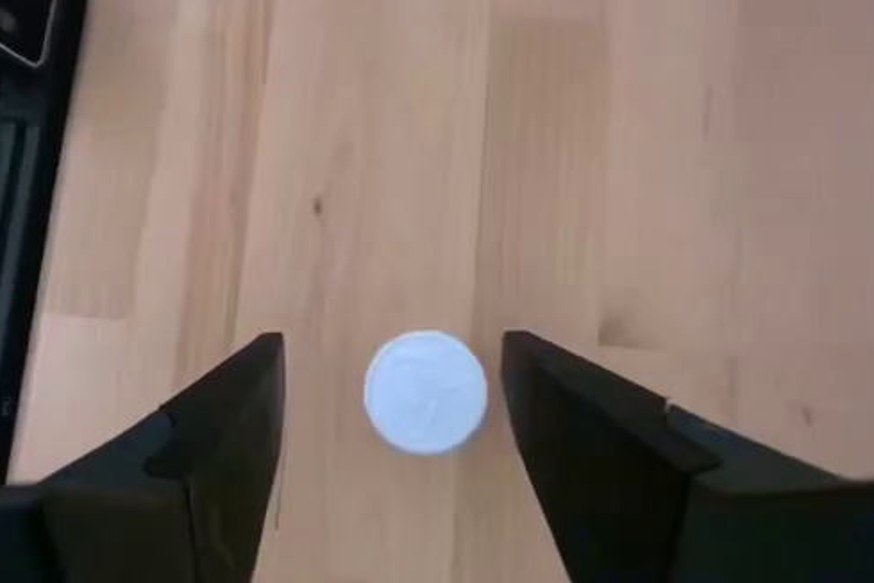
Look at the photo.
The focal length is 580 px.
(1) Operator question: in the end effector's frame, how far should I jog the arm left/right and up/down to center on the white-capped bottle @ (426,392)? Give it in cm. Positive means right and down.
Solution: 0.8, 3.1
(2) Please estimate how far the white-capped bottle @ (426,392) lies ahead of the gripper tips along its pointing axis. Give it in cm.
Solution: 3.7
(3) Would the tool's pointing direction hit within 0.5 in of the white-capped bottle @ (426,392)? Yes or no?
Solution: No
